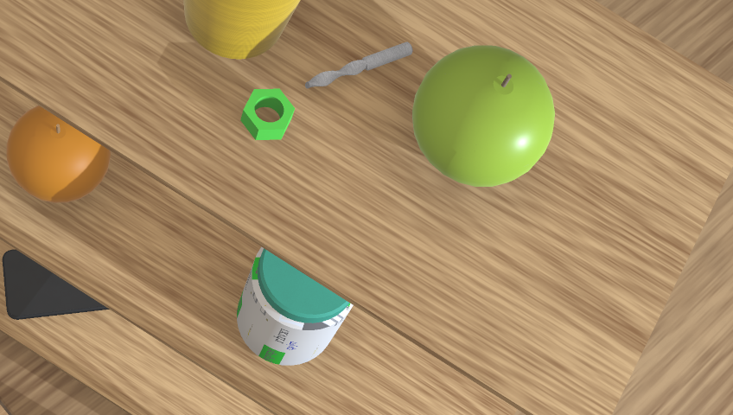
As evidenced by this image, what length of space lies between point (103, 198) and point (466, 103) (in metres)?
0.398

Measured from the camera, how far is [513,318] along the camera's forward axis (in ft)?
2.248

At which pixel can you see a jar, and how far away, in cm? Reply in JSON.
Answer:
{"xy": [287, 312], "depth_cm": 82.7}

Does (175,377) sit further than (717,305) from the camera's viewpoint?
No

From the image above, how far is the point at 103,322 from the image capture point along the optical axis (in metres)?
1.191

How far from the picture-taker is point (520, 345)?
2.230ft

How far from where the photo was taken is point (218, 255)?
3.126 feet

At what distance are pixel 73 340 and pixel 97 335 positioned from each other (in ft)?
0.077

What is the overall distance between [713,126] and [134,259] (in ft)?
1.447

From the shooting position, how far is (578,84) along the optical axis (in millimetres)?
756

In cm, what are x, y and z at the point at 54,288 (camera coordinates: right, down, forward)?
(-30.3, 7.9, 118.6)

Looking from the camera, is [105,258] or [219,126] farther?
[105,258]

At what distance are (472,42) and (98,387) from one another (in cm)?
59.2

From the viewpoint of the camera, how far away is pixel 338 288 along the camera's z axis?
670 millimetres

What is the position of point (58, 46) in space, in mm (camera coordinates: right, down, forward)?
(-174, -91, 690)

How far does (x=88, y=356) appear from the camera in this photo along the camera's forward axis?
1.176 meters

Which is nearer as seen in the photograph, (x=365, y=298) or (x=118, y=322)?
(x=365, y=298)

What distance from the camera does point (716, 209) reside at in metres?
1.400
